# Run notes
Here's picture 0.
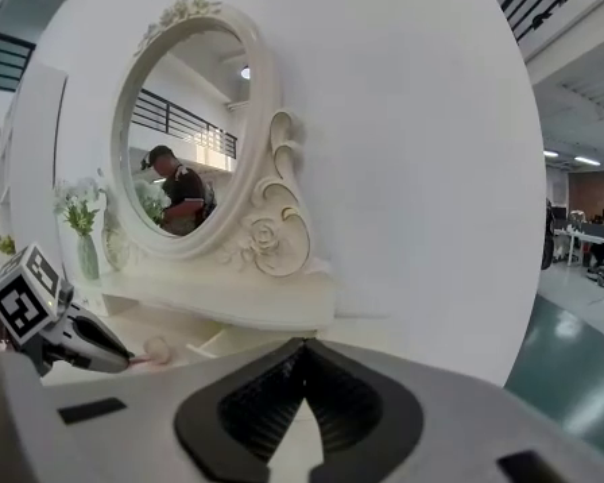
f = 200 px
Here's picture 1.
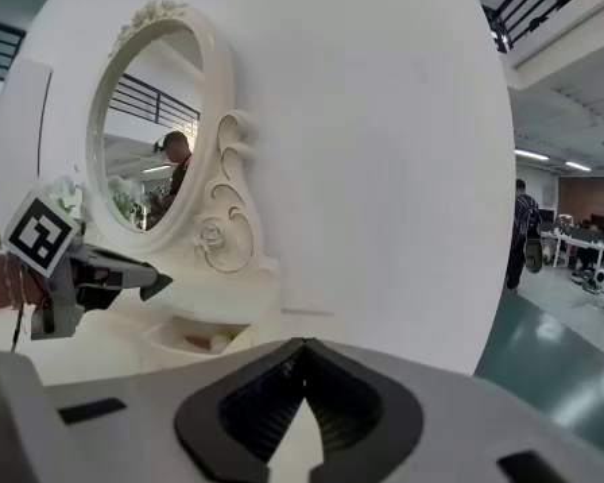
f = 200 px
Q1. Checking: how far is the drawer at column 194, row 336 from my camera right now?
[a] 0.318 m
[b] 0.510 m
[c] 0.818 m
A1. a

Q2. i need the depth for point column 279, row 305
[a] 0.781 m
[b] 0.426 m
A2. b

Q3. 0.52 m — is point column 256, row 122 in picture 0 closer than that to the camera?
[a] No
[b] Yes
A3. b

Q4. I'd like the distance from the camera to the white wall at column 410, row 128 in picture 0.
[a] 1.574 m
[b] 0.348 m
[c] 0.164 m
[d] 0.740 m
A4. b

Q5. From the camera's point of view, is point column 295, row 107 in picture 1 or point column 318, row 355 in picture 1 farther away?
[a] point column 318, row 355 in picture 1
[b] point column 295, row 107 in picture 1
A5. b

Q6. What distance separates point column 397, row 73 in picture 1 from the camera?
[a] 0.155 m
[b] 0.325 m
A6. b

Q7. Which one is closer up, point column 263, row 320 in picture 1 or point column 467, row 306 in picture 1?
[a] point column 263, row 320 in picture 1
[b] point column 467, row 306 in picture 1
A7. a

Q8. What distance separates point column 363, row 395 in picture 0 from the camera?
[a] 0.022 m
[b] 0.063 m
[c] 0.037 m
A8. b

